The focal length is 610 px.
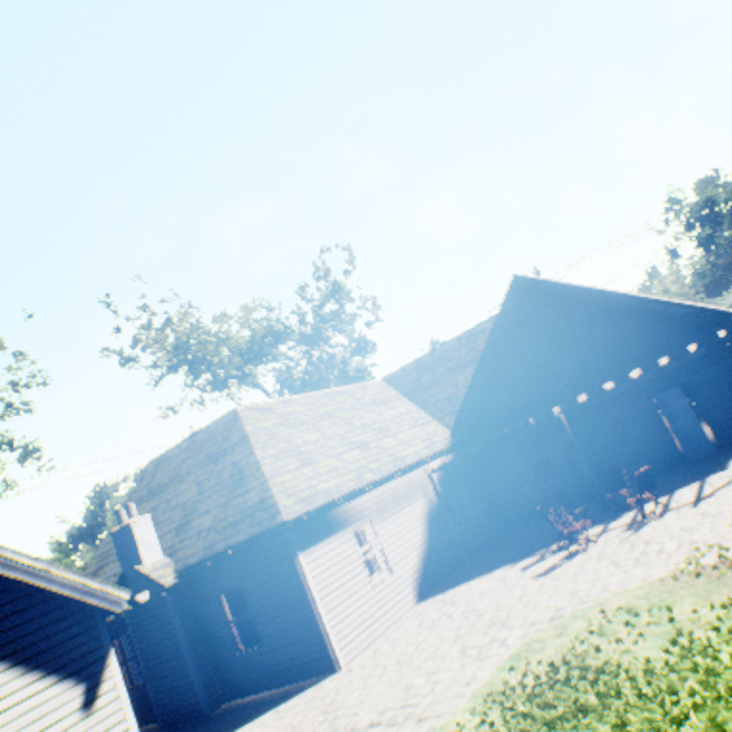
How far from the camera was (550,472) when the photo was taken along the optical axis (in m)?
26.5

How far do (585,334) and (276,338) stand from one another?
27834 millimetres

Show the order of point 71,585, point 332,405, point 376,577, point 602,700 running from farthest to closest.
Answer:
point 332,405, point 376,577, point 71,585, point 602,700

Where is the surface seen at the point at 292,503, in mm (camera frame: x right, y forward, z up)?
(-1790, 15540, -3352)

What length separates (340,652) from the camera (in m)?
14.5

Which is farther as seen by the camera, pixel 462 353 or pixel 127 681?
pixel 462 353

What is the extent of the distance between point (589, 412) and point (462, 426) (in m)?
4.53

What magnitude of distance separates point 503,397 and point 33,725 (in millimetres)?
16515

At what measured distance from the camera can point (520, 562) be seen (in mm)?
16332

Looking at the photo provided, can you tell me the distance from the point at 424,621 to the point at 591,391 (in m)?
8.52

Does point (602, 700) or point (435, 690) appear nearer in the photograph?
point (602, 700)

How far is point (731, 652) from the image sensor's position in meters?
7.08

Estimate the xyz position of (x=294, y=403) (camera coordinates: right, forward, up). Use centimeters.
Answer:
(-276, 2425, -141)

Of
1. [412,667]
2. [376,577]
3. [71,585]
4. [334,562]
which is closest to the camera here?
[71,585]

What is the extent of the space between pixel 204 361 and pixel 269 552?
3217cm

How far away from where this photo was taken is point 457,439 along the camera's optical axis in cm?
2284

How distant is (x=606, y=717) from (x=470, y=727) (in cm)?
220

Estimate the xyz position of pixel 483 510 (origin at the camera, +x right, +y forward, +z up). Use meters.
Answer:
(4.28, 22.35, -5.15)

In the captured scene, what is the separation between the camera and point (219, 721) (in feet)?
48.9

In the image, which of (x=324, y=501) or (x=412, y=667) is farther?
(x=324, y=501)

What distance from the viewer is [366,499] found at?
17.6m

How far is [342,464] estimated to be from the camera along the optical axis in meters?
18.6

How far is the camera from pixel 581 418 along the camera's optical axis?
815 inches
